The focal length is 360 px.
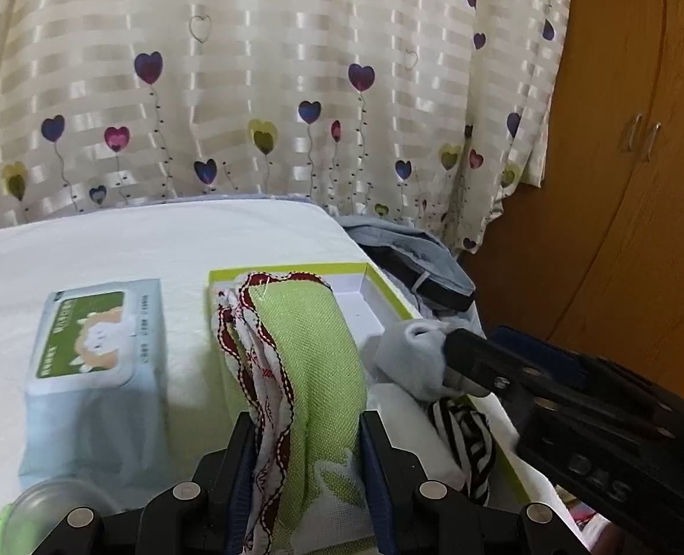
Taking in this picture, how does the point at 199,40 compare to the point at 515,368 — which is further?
the point at 199,40

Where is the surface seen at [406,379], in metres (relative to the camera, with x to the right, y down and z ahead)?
(0.042, 0.064, 0.220)

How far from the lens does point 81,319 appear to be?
0.563 feet

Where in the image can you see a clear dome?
[44,522]

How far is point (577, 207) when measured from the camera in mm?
749

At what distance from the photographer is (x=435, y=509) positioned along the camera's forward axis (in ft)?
0.214

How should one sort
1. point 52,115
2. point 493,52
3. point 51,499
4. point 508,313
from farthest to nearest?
point 508,313 > point 493,52 > point 52,115 > point 51,499

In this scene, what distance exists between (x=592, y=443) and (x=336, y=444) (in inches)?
3.01

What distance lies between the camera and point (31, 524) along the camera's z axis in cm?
7.9

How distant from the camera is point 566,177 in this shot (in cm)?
76.7

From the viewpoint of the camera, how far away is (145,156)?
577 millimetres

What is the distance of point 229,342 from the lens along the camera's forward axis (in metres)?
0.120

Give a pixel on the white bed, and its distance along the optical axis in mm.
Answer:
[14, 258], 296 mm

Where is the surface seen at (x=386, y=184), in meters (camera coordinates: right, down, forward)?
(0.111, -0.228, 0.852)

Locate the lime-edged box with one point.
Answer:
(300, 269)

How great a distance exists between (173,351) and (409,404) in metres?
0.178

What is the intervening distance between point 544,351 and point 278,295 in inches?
5.33

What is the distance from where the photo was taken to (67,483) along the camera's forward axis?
0.329 feet

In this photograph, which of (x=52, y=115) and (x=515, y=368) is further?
(x=52, y=115)

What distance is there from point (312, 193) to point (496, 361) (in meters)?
0.671
